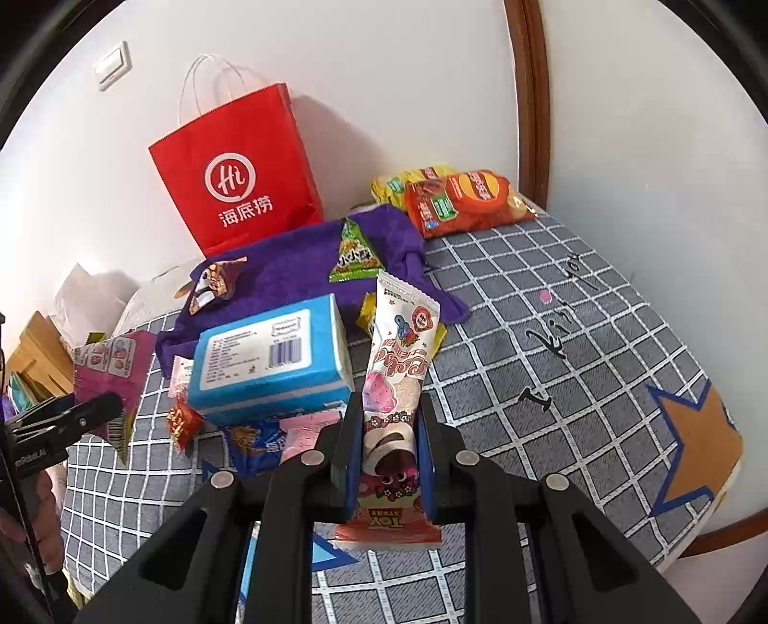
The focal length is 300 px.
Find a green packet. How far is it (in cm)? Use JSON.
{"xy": [358, 260], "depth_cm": 36.7}
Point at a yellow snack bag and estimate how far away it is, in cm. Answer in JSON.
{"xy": [388, 189], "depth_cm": 45.6}
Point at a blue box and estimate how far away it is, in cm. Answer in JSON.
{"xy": [283, 360], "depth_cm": 23.0}
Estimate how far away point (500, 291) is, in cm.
32.0
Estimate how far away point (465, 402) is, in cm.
24.3
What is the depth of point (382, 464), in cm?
9.7
